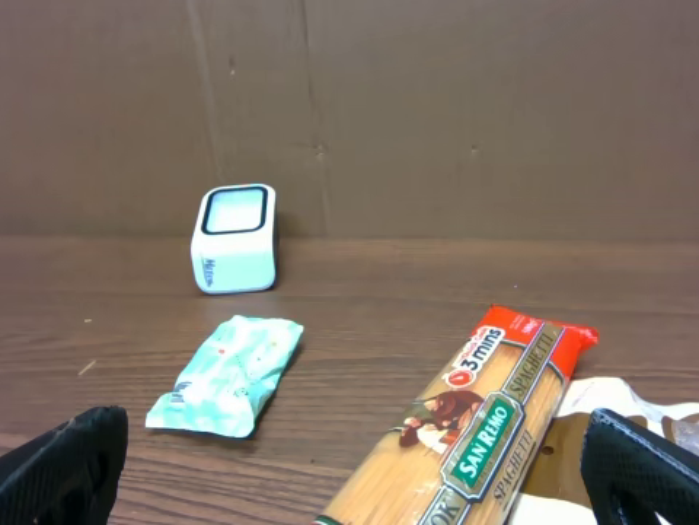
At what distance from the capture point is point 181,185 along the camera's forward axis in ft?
2.224

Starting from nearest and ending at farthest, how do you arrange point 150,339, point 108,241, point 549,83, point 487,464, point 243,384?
point 487,464 → point 243,384 → point 150,339 → point 549,83 → point 108,241

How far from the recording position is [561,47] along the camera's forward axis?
509 mm

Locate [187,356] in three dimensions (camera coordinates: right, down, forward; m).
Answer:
(-0.150, 0.086, 0.435)

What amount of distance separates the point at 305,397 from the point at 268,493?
0.287ft

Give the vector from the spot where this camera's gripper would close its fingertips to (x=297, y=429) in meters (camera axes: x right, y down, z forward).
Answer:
(-0.038, 0.087, 0.249)

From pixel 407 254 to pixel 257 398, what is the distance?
305 millimetres

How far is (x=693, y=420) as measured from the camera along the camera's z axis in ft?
1.028

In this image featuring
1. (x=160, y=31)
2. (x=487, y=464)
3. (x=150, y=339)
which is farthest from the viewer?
(x=160, y=31)

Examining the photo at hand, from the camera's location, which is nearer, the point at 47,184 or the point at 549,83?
the point at 549,83

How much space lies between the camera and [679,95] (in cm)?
50.7

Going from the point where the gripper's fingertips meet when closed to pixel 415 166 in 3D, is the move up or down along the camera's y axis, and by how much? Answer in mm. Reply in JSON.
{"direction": "up", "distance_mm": 155}

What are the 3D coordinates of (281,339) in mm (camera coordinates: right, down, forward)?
(-59, 66, 411)

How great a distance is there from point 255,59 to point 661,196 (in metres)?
0.517

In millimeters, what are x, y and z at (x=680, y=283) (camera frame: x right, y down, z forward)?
(347, 22, 489)

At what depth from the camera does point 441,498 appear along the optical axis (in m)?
0.247

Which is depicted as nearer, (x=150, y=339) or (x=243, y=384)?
(x=243, y=384)

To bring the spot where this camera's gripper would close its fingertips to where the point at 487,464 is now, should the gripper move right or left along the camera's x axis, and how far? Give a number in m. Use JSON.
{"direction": "right", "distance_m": 0.078}

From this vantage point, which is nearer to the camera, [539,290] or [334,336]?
[334,336]

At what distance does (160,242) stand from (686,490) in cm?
70.5

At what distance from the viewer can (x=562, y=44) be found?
0.508 metres

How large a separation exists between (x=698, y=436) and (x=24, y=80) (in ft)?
2.781

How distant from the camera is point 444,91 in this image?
1.814 ft

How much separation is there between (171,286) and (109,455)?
1.639 ft

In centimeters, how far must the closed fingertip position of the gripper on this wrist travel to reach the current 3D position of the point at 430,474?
19.0

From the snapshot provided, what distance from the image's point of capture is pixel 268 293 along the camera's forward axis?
20.90 inches

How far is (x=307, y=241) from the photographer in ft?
2.162
